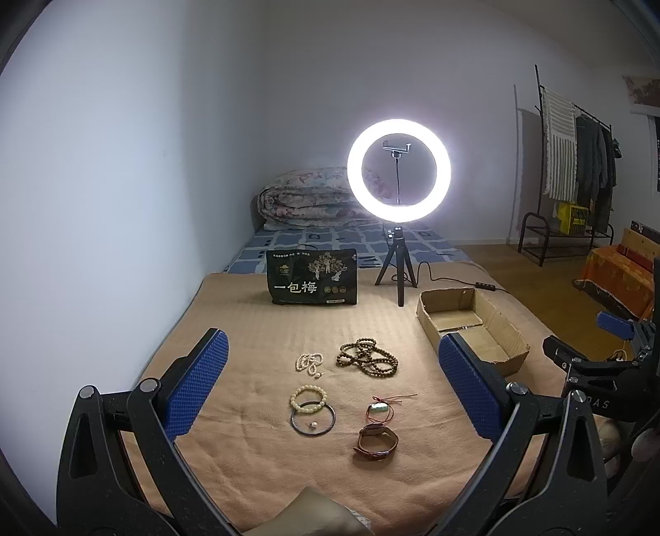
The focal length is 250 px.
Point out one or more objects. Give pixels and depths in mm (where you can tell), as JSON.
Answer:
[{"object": "cream bead bracelet", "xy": [308, 399]}, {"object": "brown leather band", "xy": [376, 442]}, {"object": "dark thin bangle", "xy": [313, 421]}, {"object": "folded quilt", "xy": [305, 198], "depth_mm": 1355}, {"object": "black snack bag", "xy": [312, 283], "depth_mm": 656}, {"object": "small white bead string", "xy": [308, 363]}]

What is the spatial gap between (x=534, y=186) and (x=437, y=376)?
8.007 ft

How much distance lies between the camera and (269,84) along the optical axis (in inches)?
57.84

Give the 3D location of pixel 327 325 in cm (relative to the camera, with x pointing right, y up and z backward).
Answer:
(-0.8, -15.2, -58.1)

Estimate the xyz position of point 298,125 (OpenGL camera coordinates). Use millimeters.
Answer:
(-231, 955, -1601)

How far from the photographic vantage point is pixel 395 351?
48.6cm

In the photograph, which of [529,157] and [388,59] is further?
[529,157]

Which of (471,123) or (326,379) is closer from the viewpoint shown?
(326,379)

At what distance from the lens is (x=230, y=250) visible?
1.03m

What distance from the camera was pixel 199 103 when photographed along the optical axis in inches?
25.85

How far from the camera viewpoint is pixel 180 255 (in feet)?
2.09

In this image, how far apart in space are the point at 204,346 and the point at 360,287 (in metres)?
0.68

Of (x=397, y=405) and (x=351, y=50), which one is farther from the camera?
(x=351, y=50)

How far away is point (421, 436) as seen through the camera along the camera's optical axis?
11.68 inches

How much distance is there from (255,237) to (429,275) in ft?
3.00

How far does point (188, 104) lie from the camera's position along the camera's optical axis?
59.4cm

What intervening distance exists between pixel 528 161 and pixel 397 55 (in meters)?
1.51

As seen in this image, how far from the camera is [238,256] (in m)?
1.08
